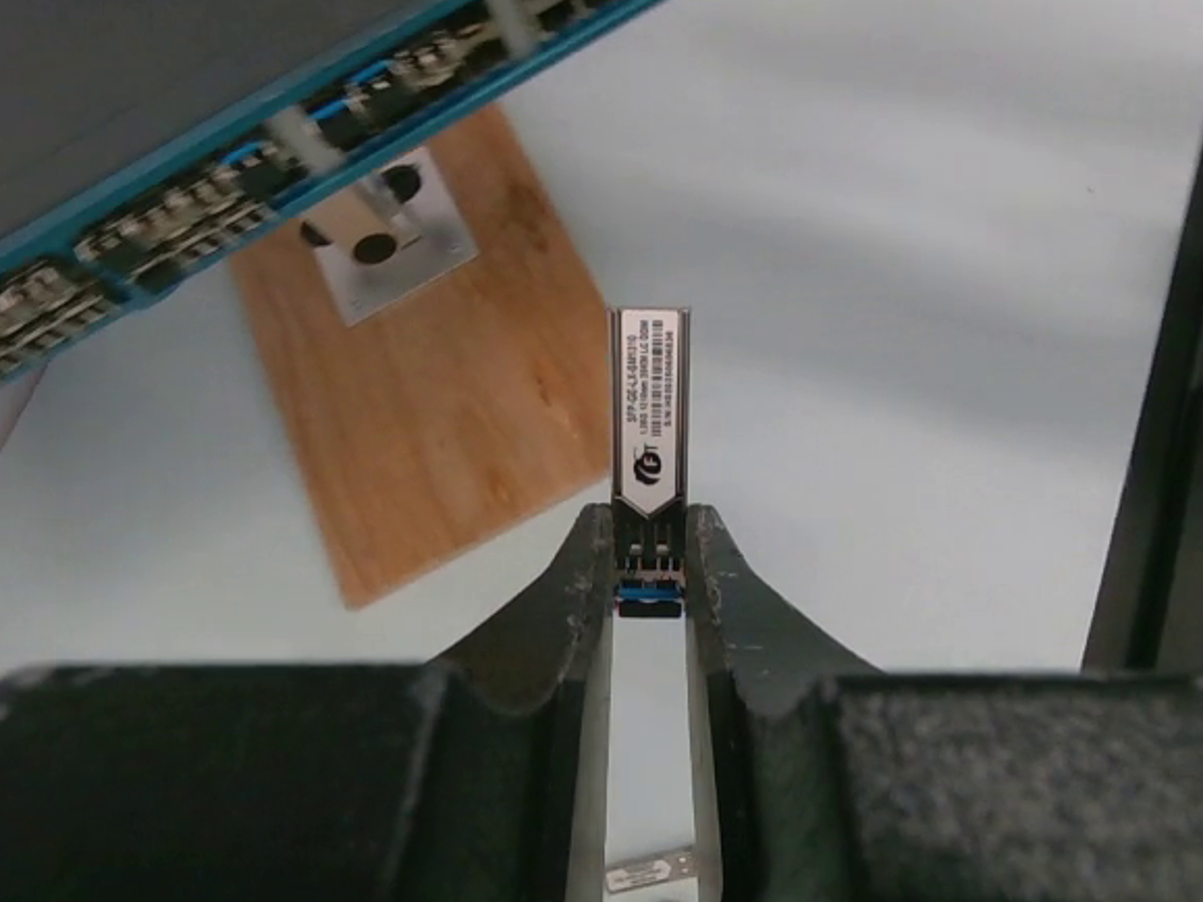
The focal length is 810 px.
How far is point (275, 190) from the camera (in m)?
0.233
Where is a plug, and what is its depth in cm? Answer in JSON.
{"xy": [651, 408], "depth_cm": 14.0}
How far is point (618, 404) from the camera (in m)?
0.139
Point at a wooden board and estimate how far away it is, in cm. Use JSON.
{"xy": [439, 418], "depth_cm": 50.1}
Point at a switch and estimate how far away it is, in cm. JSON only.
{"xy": [198, 44], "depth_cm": 21.4}
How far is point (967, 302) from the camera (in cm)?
48.5
